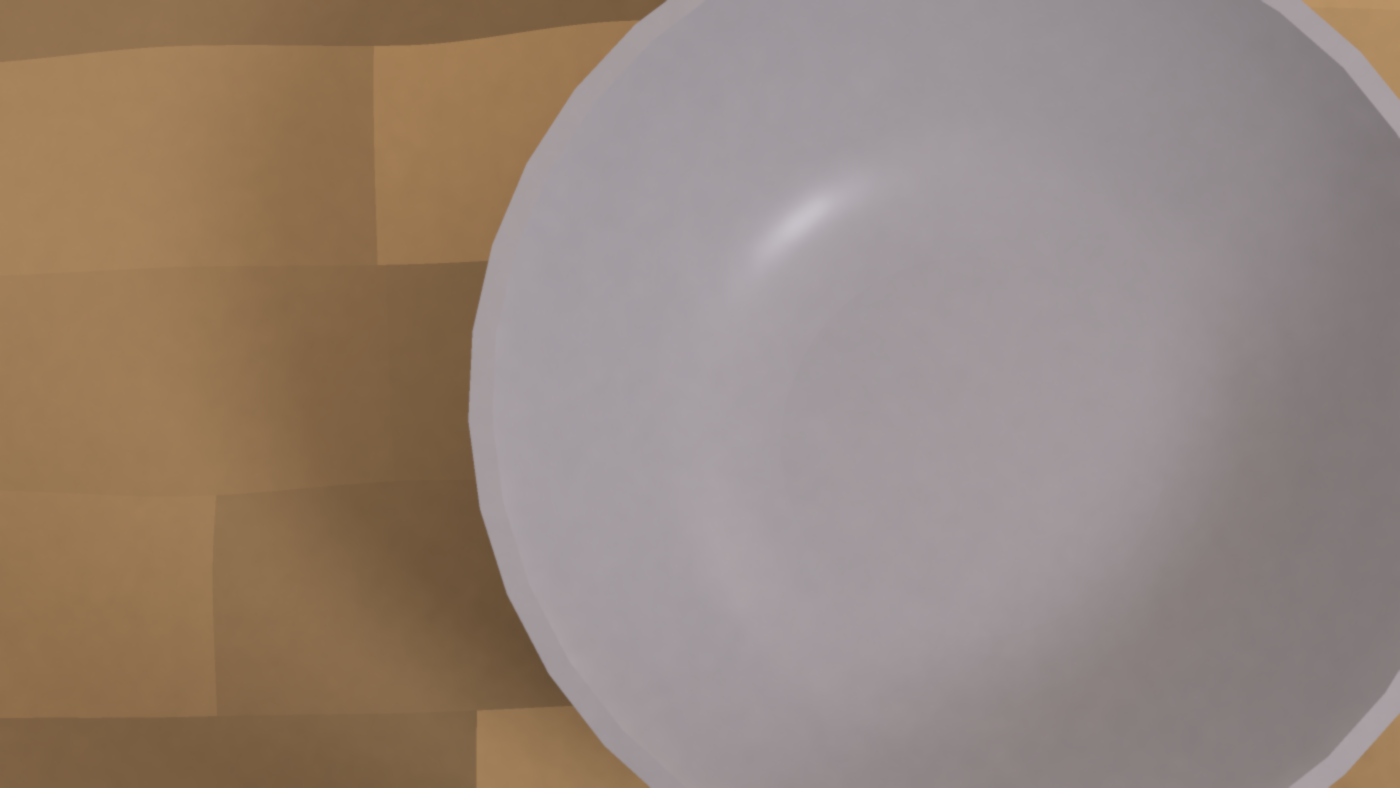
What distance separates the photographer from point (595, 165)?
2.503 ft

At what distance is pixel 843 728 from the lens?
0.77 m

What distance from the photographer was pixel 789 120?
0.78 metres

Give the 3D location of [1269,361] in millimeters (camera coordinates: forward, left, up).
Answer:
(782, -75, 4)

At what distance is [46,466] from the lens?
0.79 metres

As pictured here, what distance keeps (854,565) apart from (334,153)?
8.9 centimetres

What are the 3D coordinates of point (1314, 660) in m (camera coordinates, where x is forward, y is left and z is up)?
(0.763, -0.079, -0.034)

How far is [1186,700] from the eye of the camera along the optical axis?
0.77 metres

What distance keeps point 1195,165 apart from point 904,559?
0.211 feet

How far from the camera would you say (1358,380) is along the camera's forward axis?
2.535 feet

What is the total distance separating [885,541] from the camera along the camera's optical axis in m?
0.78

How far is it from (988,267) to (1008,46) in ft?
0.10

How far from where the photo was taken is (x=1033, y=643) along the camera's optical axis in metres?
0.78

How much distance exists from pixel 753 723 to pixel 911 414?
49 millimetres

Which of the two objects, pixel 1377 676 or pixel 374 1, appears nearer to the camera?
pixel 1377 676

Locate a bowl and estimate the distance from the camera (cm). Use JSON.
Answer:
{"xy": [957, 395], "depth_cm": 78.7}
